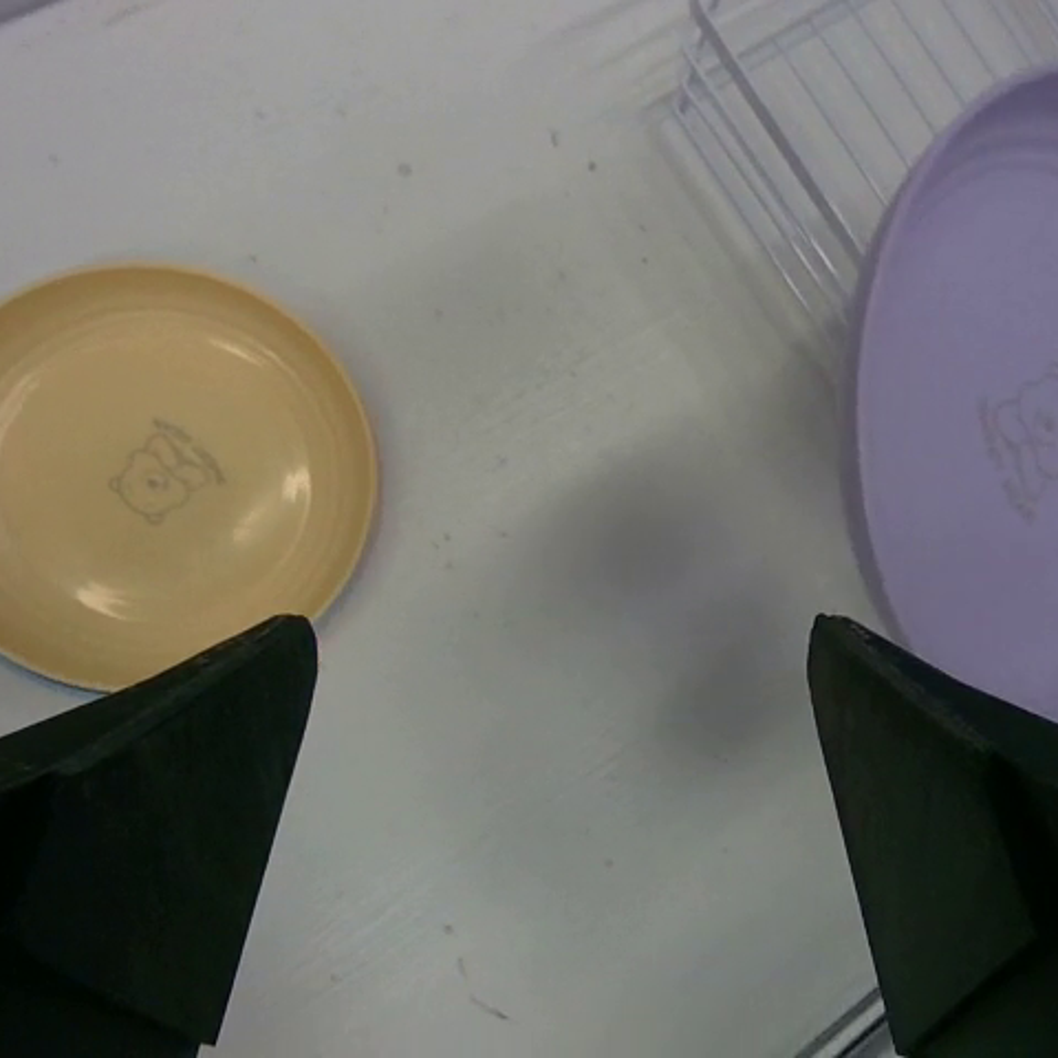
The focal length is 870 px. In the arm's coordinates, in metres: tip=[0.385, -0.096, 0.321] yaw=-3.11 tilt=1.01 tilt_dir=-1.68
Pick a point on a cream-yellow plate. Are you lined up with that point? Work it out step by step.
Cream-yellow plate: at (137, 468)
Going straight down, the gripper lands at: (453, 633)
Gap right in the picture ≈ -0.157 m
Gap up in the picture ≈ 0.082 m
Picture right, in the arm's axes = (cos(yaw), sin(yaw)) = (cos(-3.11), sin(-3.11)) = (-1.000, -0.032)
Picture up, in the arm's axes = (-sin(yaw), cos(yaw)) = (0.032, -1.000)
Move = gap right × picture right + gap up × picture up = -0.157 × (-1.000, -0.032) + 0.082 × (0.032, -1.000) = (0.160, -0.077) m
New position = tip + move = (0.385, -0.096) + (0.160, -0.077) = (0.545, -0.173) m
Length of the move = √(0.160² + (-0.077)²) = 0.178 m
Lined up (within 0.02 m)? 0.178 ≥ 0.02, so no
